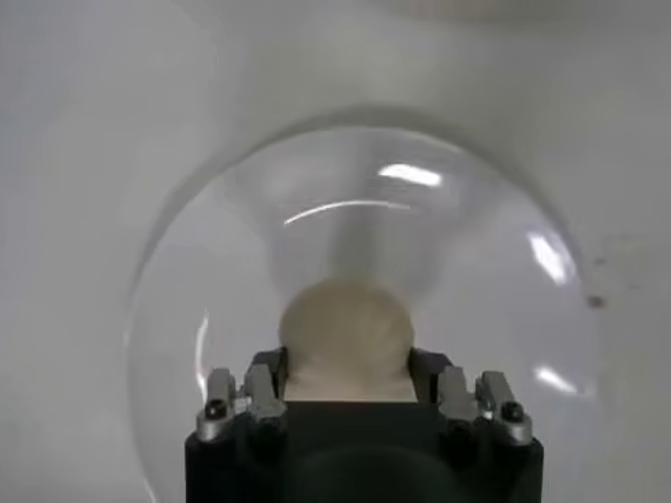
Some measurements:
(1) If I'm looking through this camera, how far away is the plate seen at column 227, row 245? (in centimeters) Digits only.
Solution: 29.9
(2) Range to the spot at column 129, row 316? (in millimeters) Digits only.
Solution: 291
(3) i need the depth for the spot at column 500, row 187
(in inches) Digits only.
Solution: 12.0
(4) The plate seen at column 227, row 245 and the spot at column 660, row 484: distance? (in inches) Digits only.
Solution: 14.5
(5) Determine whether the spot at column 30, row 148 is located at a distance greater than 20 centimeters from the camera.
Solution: yes
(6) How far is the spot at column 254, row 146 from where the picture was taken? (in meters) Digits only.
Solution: 0.311
